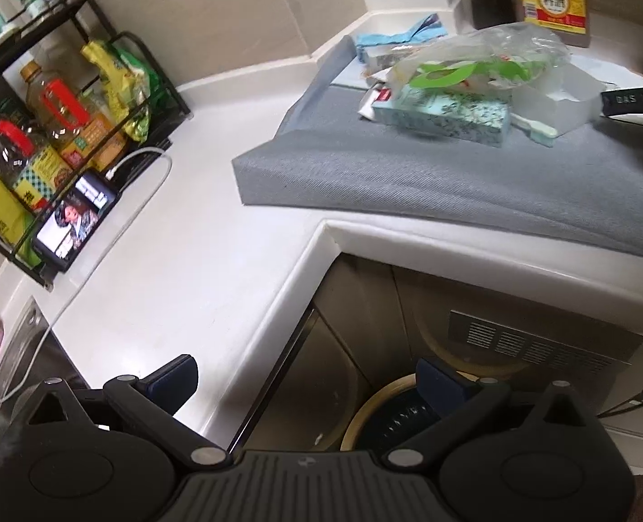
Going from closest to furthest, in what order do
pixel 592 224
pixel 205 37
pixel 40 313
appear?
pixel 592 224
pixel 40 313
pixel 205 37

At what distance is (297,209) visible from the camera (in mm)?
309

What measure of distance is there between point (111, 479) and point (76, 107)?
2.033ft

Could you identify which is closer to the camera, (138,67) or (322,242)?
(322,242)

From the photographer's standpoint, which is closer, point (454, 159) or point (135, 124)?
point (454, 159)

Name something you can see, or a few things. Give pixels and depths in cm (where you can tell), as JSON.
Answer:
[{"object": "white open carton", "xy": [558, 102]}, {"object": "green-and-white wrapper", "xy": [454, 73]}, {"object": "grey mat", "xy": [476, 174]}, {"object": "flat speckled teal box", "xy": [445, 116]}, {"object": "phone", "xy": [74, 219], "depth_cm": 44.0}, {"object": "crumpled clear bag", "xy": [491, 52]}]

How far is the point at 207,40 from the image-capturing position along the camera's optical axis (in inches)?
18.74

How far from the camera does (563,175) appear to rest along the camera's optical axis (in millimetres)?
218

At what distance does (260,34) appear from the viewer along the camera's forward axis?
438 millimetres

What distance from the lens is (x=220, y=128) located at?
0.513 m

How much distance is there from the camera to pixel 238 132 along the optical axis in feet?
1.544

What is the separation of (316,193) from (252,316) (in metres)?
0.119

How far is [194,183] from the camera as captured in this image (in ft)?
1.368

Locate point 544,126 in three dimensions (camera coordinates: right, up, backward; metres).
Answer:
(0.209, 0.129, -0.249)

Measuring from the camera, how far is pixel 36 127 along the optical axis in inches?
15.07

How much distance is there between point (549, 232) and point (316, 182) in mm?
194

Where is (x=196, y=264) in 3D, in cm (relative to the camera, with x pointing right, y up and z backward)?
(-12.1, -0.3, -31.2)
